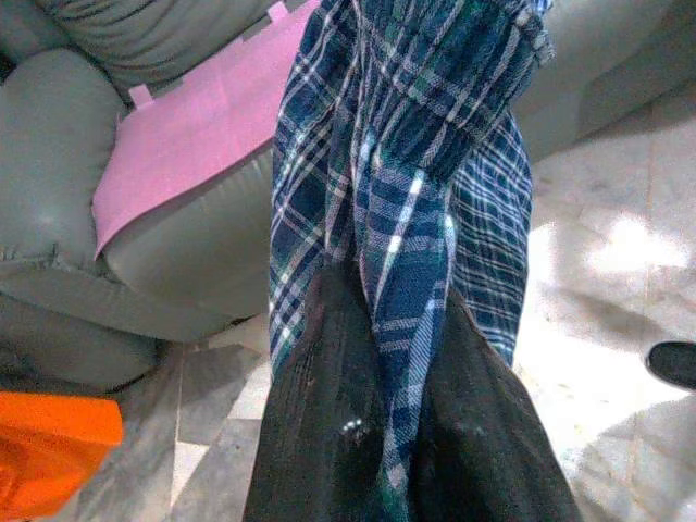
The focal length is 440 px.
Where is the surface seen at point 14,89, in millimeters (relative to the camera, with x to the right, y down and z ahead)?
(-674, -339, 877)

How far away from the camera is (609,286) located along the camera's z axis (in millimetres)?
761

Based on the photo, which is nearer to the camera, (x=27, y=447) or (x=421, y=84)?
(x=421, y=84)

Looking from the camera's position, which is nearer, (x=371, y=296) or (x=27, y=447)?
(x=371, y=296)

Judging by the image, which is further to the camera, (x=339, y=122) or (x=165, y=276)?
(x=165, y=276)

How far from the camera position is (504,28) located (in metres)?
0.06

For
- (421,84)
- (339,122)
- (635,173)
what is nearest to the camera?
(421,84)

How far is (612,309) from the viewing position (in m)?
0.74

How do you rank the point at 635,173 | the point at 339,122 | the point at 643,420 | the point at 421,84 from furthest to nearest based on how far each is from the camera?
the point at 635,173 > the point at 643,420 > the point at 339,122 > the point at 421,84

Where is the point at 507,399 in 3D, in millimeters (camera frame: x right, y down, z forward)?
(22, 19, 61)

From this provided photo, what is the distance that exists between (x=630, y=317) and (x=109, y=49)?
1112mm

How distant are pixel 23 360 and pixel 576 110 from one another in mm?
1161

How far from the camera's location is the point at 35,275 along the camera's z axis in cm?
68.9

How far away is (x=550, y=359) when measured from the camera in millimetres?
745

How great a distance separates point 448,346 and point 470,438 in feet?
0.05

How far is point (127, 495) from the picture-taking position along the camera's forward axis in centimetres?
100.4

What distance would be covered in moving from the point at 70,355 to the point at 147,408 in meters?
0.26

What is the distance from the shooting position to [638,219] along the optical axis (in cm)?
79.6

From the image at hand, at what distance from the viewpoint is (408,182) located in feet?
0.22

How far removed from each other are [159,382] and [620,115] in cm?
119.3

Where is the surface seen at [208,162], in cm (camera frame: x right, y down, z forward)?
(-21.8, -14.7, 66.7)

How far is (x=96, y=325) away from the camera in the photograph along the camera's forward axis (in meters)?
0.88

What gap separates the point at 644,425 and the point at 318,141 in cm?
74.3
